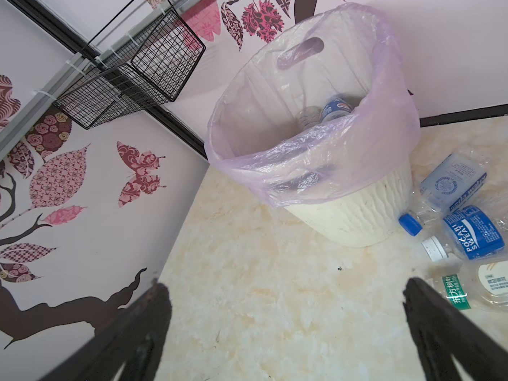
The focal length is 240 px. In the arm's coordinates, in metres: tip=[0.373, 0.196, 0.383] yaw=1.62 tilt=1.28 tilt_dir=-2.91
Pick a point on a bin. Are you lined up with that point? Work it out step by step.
Bin: pixel (344, 218)
Going straight down, the gripper lands at: (423, 368)
Error right in the image ~ -0.031 m
Error up in the image ~ 0.148 m
Image right, in the arm's axes = (cos(yaw), sin(yaw)) = (cos(1.62), sin(1.62)) = (-0.049, 0.999)
Image up, in the arm's axes = (-sin(yaw), cos(yaw)) = (-0.999, -0.049)
Move = error right * image right + error up * image up = -0.031 * (-0.049, 0.999) + 0.148 * (-0.999, -0.049) = (-0.146, -0.038) m
New position = tip + move = (0.373, 0.196) + (-0.146, -0.038) = (0.227, 0.158) m
Length of the move = sqrt((-0.146)**2 + (-0.038)**2) = 0.151 m
Lined up (within 0.02 m)? 0.151 >= 0.02, so no
